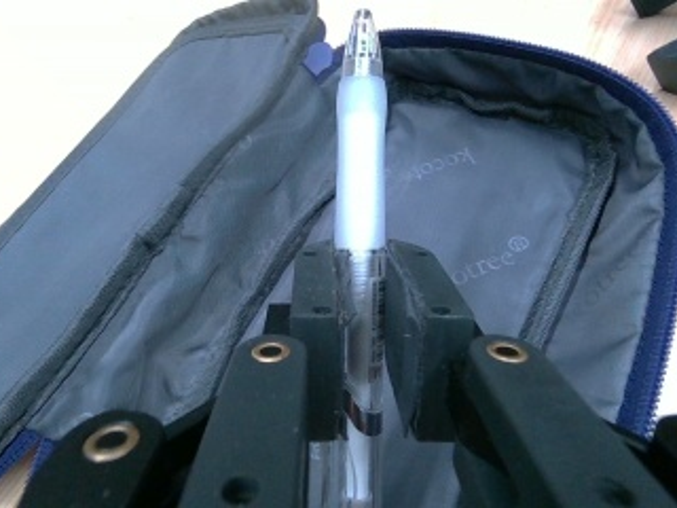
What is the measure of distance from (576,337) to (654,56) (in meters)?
0.126

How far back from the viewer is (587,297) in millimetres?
145

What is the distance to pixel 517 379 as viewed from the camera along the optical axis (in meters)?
0.066

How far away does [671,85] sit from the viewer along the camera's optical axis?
0.631ft

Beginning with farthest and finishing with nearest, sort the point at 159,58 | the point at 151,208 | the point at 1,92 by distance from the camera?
the point at 1,92 > the point at 159,58 > the point at 151,208

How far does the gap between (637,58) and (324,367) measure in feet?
0.717

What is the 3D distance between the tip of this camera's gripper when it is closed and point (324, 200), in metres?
0.072

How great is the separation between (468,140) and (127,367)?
0.497ft

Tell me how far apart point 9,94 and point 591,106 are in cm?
28.5

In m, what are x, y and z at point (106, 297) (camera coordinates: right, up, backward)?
(-0.071, -0.013, -0.137)

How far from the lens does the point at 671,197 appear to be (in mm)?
129

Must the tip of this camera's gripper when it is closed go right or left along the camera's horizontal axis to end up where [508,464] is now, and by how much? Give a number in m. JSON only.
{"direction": "right", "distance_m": 0.017}

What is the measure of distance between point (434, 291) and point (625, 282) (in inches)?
3.06

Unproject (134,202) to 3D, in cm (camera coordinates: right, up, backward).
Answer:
(-7.2, 1.8, -15.9)

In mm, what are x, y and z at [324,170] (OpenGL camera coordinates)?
(-6, 34, -188)

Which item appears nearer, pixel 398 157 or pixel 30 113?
pixel 398 157

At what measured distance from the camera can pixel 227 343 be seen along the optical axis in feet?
0.518

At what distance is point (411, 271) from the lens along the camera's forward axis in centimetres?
9.3

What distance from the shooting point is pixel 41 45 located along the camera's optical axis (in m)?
0.263

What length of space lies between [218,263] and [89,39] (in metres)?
0.194

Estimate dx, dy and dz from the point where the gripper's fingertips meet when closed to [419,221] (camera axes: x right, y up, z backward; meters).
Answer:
(0.027, 0.020, -0.061)

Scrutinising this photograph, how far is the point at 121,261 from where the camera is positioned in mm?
139

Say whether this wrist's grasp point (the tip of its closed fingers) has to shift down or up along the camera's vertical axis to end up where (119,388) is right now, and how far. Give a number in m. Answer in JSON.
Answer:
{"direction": "down", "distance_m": 0.034}

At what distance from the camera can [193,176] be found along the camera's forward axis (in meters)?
0.152

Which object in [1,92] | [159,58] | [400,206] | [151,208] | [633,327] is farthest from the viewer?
[1,92]

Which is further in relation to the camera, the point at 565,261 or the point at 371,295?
the point at 565,261

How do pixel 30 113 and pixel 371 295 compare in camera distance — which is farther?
pixel 30 113
